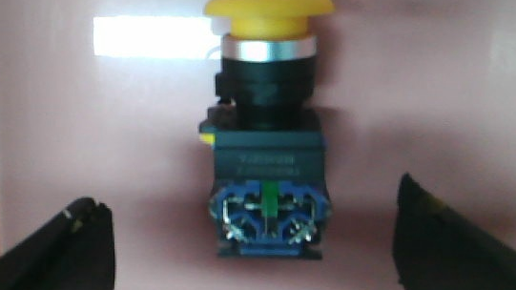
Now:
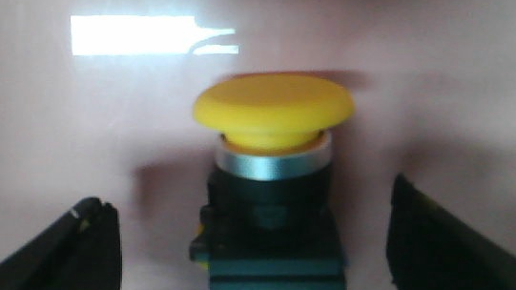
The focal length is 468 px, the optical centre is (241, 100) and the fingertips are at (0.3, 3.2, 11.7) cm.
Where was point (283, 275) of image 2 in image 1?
[274, 146]
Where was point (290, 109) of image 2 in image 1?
[281, 0]
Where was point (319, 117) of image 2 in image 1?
[305, 6]
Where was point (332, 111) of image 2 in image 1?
[316, 1]
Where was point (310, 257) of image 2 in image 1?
[296, 130]
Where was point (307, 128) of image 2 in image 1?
[295, 13]
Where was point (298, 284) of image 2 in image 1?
[285, 153]
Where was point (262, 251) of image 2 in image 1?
[257, 126]
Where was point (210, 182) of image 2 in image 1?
[217, 75]
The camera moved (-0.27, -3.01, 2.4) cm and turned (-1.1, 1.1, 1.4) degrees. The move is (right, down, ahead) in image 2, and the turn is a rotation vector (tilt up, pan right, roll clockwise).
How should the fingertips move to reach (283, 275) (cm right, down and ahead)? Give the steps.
Same point in image 1: (274, 146)
Lens distortion: small
Without the rotation = (274, 146) rotated by (1.1, -1.1, -1.4) degrees = (266, 136)
Parallax in y = 136 - 275 = -139 px
Pixels from centre = 136 - 100 = 36 px
Depth = (focal length * move down - pixels from centre * move ahead) / parallax = (468 * (-3.01) - 36 * 2.4) / (-139) = (-1408.68 - 86.4) / (-139) = -1495.08 / (-139) = 10.8 cm
Right of the camera = (x - centre x) * depth / focal length = (283 - 241) * 10.8 / 468 = 1.0 cm
Down from the camera = (y - centre y) * depth / focal length = (275 - 100) * 10.8 / 468 = 4.0 cm
Offset = (right, down, depth) - fingertips = (1.0, 4.0, 10.8) - (0.3, 3.2, 11.7) = (0.7, 0.8, -0.9) cm
Is that point where the fingertips would close? yes
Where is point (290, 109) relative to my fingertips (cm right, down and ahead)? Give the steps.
Same point in image 1: (281, 0)
Lens distortion: small
Without the rotation = (281, 0) rotated by (1.1, -1.1, -1.4) degrees = (270, -10)
Parallax in y = -10 - 109 = -119 px
Pixels from centre = -10 - 100 = -110 px
Depth = (focal length * move down - pixels from centre * move ahead) / parallax = (468 * (-3.01) - (-110) * 2.4) / (-119) = (-1408.68 - (-264)) / (-119) = -1144.68 / (-119) = 9.6 cm
Right of the camera = (x - centre x) * depth / focal length = (290 - 241) * 9.6 / 468 = 1.0 cm
Down from the camera = (y - centre y) * depth / focal length = (109 - 100) * 9.6 / 468 = 0.2 cm
Offset = (right, down, depth) - fingertips = (1.0, 0.2, 9.6) - (0.3, 3.2, 11.7) = (0.7, -3.0, -2.1) cm
Is that point where the fingertips would close? no
